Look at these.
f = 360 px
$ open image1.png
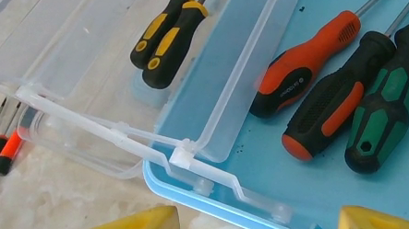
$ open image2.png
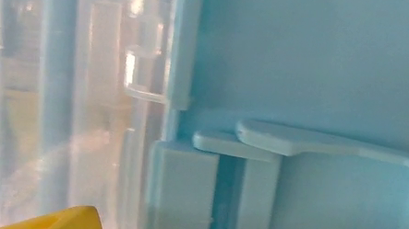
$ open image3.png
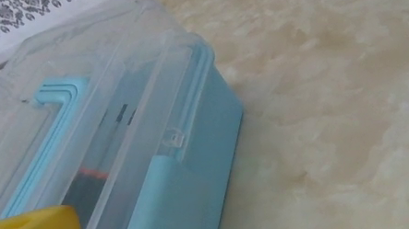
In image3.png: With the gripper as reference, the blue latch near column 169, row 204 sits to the left.
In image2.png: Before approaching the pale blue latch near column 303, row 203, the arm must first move 1.0 centimeters right and 1.3 centimeters up.
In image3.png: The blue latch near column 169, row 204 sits 19.0 centimeters from the camera.
